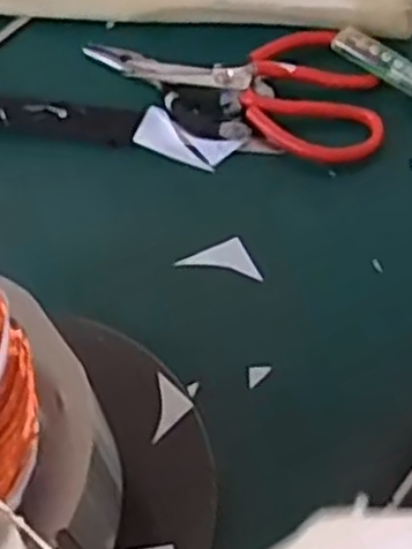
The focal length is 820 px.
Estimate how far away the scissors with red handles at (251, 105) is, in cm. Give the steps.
Edge pixels: (82, 52), (335, 34)
True size ≈ 16.1 cm
Apparent size = √((335 − 82)² + (52 − 34)²) = 254 px
Distance from the camera = focal length × true size ÷ apparent size = 820 × 16.1 ÷ 254 = 52.0 cm
